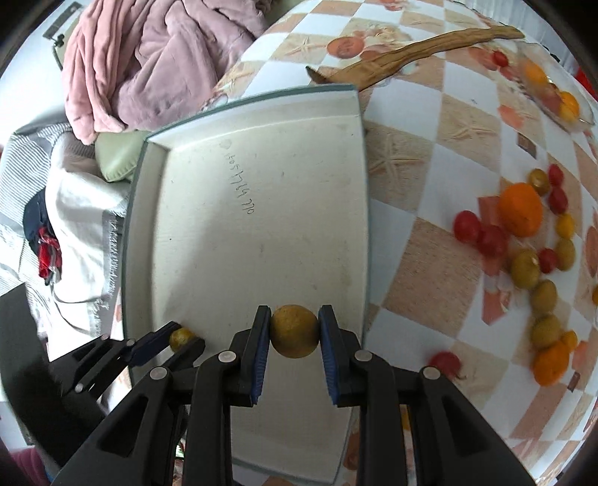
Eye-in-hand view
The distance from the camera to the point at x=277, y=153 comes out to seventeen centimetres.
The picture puts the point at x=429, y=137 at a depth of fourteen centimetres.
Of the point at x=200, y=184 and the point at x=262, y=280, the more remote from the camera is the point at x=200, y=184.
The point at x=429, y=137 lies at a distance from the point at x=208, y=322 of about twenty-three centimetres.
Relative to the camera, the point at x=208, y=322 sits at a depth of seventeen centimetres.
The segment joining the point at x=237, y=177 and the point at x=277, y=153 has a length of four centimetres.
